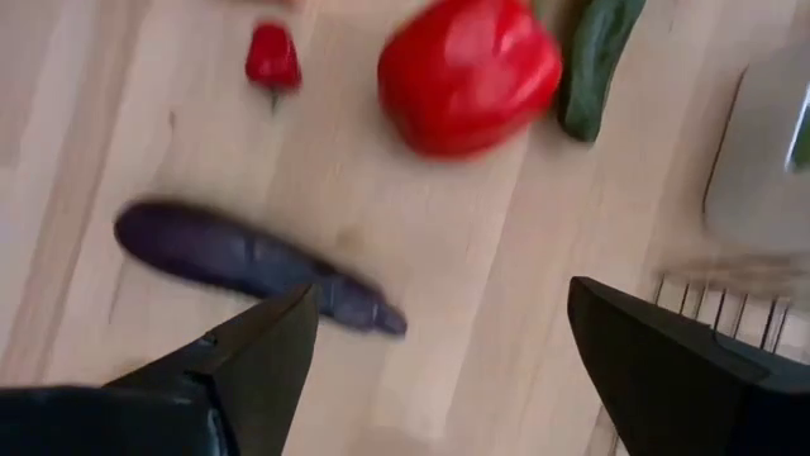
### Is the red pepper at pixel 471,62 the wrong answer to 'which is more to the right in this image, the red pepper at pixel 471,62 or the eggplant?'
No

### If something were placed exactly halfway between the red pepper at pixel 471,62 and the eggplant, would it appear to the right of the red pepper at pixel 471,62?
No

